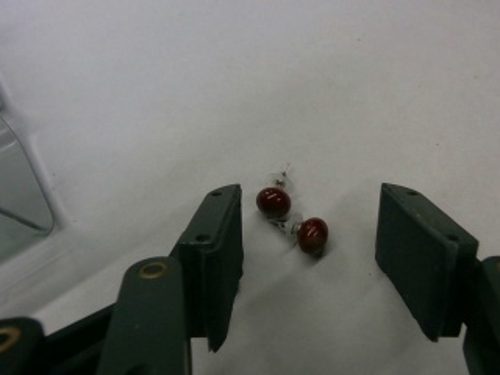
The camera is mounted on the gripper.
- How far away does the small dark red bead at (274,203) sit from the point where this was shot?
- Looks like 11.3 cm.
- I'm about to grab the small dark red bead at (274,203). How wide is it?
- Something like 1.1 cm.
